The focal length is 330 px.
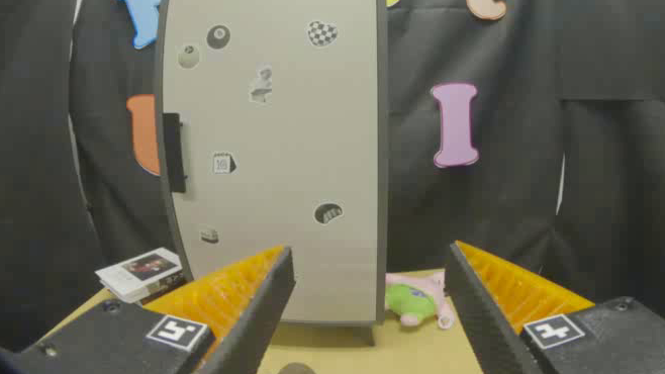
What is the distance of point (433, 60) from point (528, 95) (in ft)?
1.18

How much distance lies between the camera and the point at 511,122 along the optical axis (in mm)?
1030

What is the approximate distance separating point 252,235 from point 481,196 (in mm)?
927

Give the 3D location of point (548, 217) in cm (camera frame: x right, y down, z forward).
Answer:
(75.7, 16.1, 100.3)

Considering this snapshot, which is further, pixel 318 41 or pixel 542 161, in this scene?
pixel 542 161

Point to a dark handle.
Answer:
[174,153]

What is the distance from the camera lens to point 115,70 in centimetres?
104.1

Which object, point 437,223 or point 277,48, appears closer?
point 277,48

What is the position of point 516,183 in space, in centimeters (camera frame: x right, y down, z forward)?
(66.4, 0.8, 107.4)

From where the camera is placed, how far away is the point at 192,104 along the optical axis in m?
0.46

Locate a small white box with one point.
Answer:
(140, 273)

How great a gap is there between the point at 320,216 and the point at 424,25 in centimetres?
86.7

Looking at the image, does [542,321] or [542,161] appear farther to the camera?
[542,161]

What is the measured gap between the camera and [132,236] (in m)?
1.22

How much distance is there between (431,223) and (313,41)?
96.1 cm

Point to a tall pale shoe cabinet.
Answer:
(277,128)

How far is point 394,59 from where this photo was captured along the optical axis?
1.00 m

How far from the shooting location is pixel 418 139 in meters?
1.09

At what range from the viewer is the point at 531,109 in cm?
94.2

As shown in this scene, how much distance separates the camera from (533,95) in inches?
36.14
